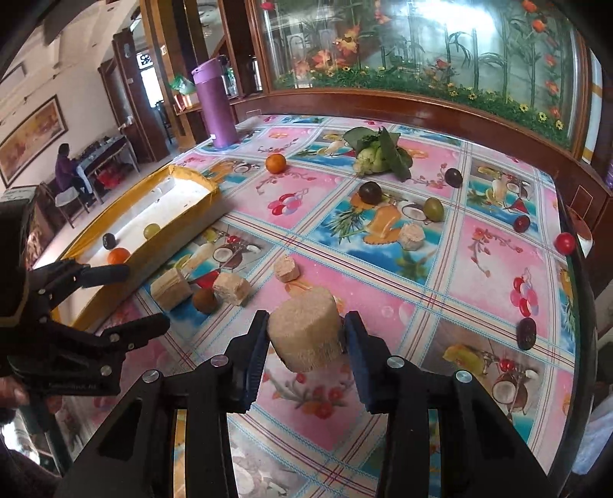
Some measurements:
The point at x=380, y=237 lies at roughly 22.6 cm from the camera.
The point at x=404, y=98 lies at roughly 84.8 cm from the camera.
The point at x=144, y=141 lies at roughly 284.6 cm from the camera.
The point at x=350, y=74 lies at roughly 96.0 cm from the camera.
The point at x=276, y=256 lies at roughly 22.7 cm from the camera.
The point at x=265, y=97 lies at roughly 125.1 cm from the camera.
